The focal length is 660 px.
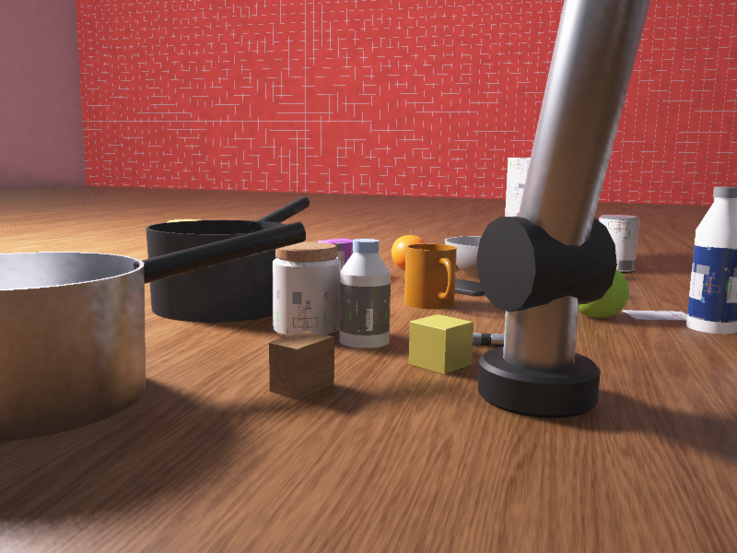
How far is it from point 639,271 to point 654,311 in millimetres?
386

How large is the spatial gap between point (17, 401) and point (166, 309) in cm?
38.4

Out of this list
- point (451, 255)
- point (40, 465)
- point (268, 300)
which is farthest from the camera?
point (451, 255)

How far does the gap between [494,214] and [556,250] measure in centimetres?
221.2

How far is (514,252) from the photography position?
547 mm

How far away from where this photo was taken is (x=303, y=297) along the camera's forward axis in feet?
2.505

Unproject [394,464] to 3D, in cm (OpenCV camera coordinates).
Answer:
(1.8, 13.3, 46.3)

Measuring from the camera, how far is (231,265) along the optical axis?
844 millimetres

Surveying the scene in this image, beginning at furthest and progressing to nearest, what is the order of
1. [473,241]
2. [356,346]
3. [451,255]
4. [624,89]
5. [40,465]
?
1. [473,241]
2. [451,255]
3. [356,346]
4. [624,89]
5. [40,465]

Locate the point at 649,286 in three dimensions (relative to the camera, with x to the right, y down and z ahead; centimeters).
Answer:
(49.7, 1.7, 116.1)

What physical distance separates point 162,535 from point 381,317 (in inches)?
16.25

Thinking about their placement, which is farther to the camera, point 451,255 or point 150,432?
point 451,255

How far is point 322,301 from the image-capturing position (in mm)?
771

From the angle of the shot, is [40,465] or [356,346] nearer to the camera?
[40,465]

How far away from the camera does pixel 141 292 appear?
57.5cm

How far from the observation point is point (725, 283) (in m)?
0.828

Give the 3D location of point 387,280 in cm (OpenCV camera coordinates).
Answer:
(2.2, 0.5, 74.9)

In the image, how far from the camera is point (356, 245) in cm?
74.7

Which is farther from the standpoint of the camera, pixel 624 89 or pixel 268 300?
pixel 268 300

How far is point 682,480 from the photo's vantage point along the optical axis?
1.466 ft

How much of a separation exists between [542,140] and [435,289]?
1.445 ft

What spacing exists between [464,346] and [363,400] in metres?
0.144

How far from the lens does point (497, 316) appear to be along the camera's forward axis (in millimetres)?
913
